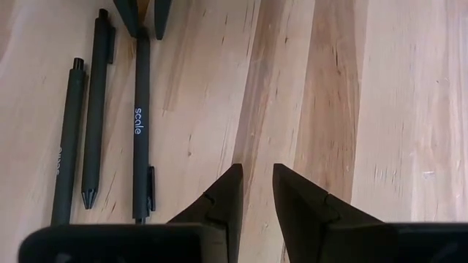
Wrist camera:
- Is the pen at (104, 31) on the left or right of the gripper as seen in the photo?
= left
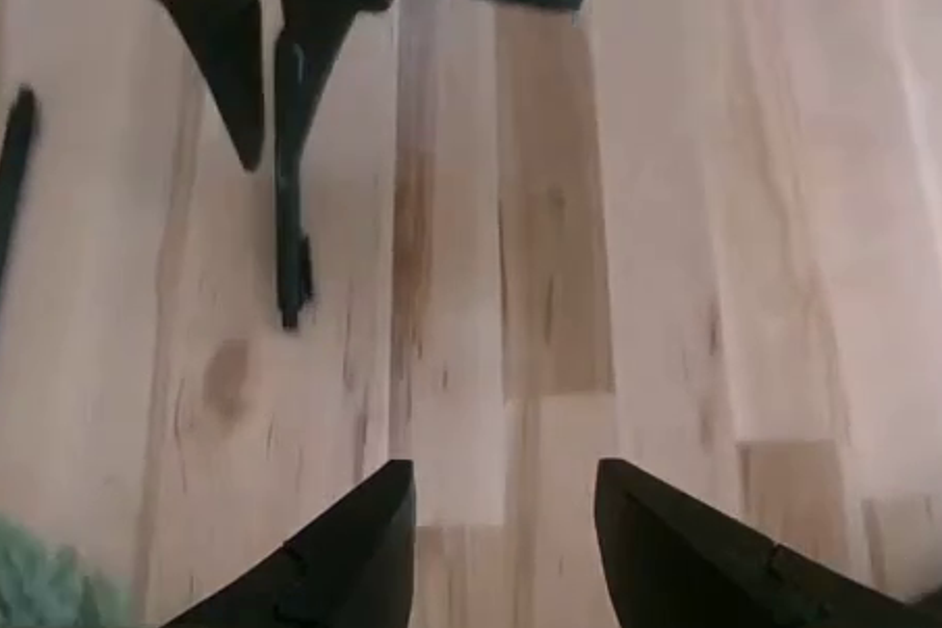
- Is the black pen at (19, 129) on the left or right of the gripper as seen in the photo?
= left
